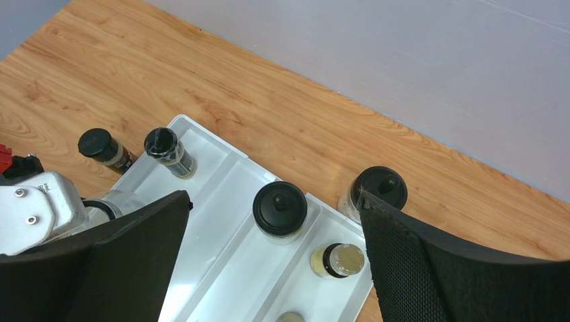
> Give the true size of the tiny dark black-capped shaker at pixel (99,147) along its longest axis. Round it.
3 in
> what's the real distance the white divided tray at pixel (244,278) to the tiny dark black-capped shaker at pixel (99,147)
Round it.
10 in
